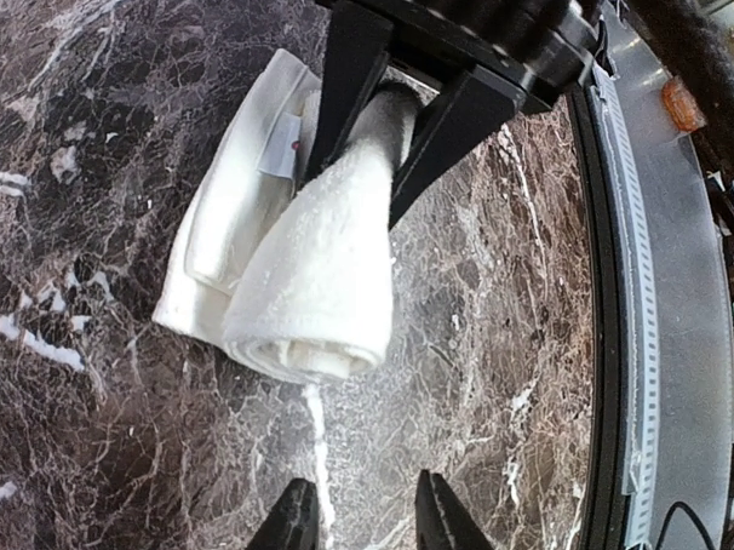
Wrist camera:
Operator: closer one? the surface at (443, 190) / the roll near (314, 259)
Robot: Pretty sure it's the roll near (314, 259).
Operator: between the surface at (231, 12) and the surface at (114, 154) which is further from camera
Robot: The farther one is the surface at (231, 12).
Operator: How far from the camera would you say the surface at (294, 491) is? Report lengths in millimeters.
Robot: About 81 millimetres from the camera.
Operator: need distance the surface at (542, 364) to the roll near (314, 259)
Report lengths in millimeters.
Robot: ~179 millimetres
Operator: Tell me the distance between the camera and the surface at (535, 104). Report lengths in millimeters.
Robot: The surface at (535, 104) sits about 131 millimetres away.
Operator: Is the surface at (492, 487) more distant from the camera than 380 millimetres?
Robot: No.
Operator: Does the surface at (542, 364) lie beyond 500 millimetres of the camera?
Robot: No.
